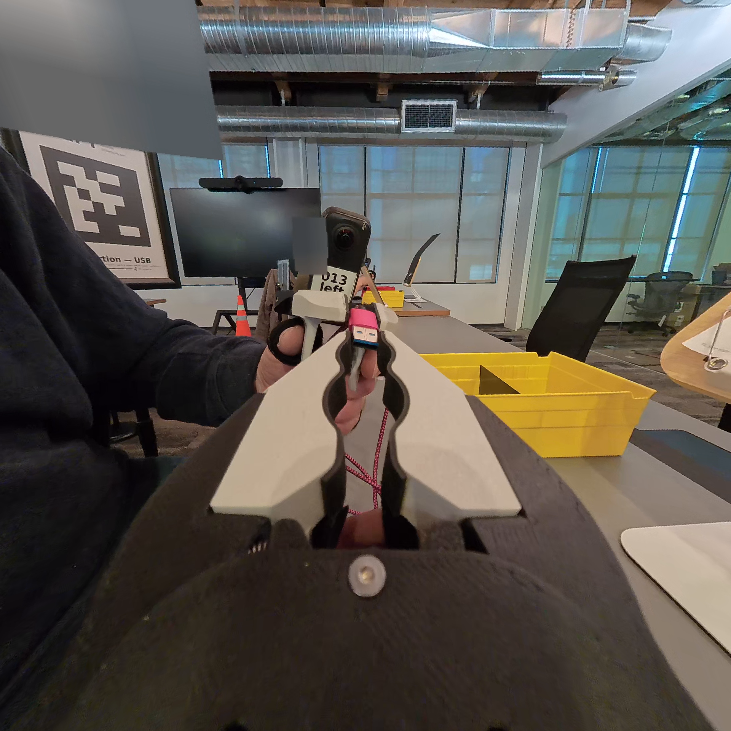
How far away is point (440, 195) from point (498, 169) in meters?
0.958

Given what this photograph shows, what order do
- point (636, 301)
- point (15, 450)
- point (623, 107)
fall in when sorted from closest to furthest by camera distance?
point (15, 450)
point (623, 107)
point (636, 301)

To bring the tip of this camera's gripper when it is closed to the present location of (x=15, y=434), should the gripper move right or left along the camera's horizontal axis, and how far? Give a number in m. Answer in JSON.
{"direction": "left", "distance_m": 0.258}

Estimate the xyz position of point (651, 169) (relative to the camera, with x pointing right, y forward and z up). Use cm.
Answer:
(429.6, 460.4, 293.5)

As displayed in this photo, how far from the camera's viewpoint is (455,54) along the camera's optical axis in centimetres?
266.9

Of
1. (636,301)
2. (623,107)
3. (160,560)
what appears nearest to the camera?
(160,560)

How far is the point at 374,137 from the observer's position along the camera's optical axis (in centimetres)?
420.6

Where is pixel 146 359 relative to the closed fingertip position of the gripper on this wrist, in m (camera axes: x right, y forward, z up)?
(-0.264, 0.217, -0.007)

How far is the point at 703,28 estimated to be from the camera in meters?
2.404

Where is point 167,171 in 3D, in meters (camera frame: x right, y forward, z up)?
(-2.920, 4.519, 2.864)

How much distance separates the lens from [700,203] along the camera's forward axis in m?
4.639

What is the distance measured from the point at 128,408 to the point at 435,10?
3.739 meters

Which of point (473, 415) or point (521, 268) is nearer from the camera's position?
point (473, 415)

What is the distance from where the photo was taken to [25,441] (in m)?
0.230

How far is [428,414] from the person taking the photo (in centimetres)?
8.8

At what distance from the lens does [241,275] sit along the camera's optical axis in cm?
375.1

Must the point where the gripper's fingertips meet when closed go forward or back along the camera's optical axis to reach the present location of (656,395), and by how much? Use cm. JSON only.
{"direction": "forward", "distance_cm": 223.7}

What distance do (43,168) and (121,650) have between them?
80.6 cm

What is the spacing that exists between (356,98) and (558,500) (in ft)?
17.896

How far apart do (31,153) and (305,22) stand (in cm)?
314.9

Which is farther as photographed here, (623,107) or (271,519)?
(623,107)

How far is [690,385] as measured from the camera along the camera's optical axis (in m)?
0.267

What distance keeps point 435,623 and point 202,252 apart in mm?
4343

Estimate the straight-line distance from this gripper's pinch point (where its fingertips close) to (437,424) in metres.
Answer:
0.077

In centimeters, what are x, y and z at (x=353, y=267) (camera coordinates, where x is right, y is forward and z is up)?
(-1.1, 28.2, 9.1)

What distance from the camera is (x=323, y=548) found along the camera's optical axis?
0.247 meters
